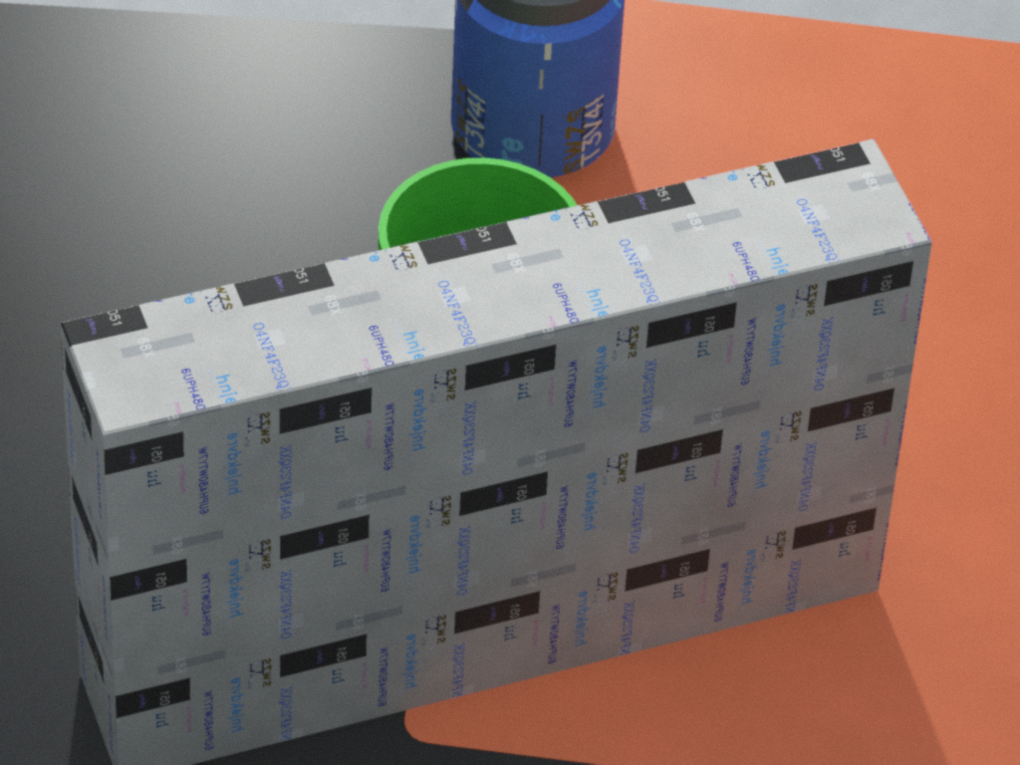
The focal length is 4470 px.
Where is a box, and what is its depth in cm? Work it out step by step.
Position in the image: (488, 453)
Endpoints: (72, 555), (913, 365)
Size in pixels = √((913 - 72)² + (555 - 365)²) = 862 px
Real size ≈ 31.1 cm
Depth = focal length · real size / size in pixels = 4470 · 31.1 / 862 = 161.3 cm
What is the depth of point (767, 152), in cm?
187.5
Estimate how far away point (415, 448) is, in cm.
155.9
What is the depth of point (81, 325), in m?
1.531
